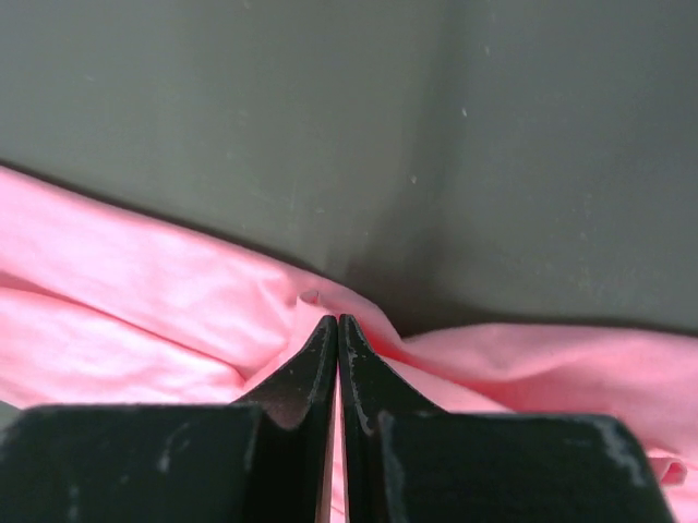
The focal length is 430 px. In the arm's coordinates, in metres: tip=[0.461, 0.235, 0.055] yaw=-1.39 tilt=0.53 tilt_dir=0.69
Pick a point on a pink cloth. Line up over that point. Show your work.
Pink cloth: at (127, 305)
Where the gripper would land: (361, 282)
Error right in the image ≈ -0.123 m
Error up in the image ≈ -0.029 m
Image right, in the arm's axes = (cos(yaw), sin(yaw)) = (cos(-1.39), sin(-1.39)) = (0.180, -0.984)
Image up, in the arm's axes = (-sin(yaw), cos(yaw)) = (0.984, 0.180)
Move = error right × image right + error up × image up = -0.123 × (0.180, -0.984) + (-0.029) × (0.984, 0.180) = (-0.051, 0.116) m
New position = tip + move = (0.461, 0.235) + (-0.051, 0.116) = (0.410, 0.351) m
Distance to move = √((-0.051)² + 0.116²) = 0.127 m
Lined up before moving (within 0.02 m)? 0.127 ≥ 0.02, so no
